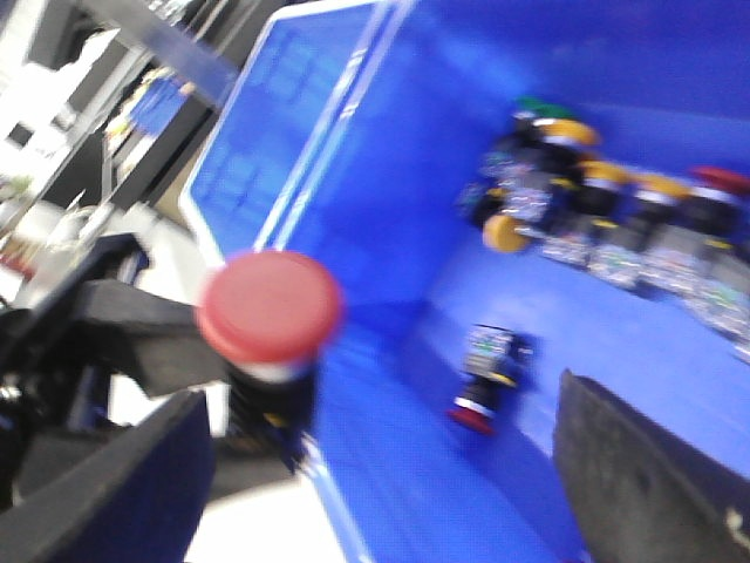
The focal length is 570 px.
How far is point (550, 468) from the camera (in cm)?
37.9
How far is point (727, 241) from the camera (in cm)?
30.7
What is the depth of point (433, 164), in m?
0.518
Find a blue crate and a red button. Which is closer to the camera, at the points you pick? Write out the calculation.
Blue crate: at (345, 170), depth: about 48.5 cm
Red button: at (270, 310), depth: about 15.2 cm
Comparison: 15.2 < 48.5
Closer to the camera: red button
